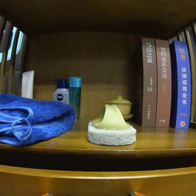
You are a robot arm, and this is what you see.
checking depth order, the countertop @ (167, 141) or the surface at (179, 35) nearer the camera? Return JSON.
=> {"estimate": "countertop @ (167, 141)"}
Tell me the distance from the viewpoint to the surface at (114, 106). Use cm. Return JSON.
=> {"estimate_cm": 26.7}
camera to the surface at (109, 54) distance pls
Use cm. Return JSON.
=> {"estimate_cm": 56.4}
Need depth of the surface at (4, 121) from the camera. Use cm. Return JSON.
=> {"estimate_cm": 20.5}
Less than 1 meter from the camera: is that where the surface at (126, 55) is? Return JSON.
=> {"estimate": true}
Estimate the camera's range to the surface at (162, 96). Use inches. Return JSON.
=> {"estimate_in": 15.0}
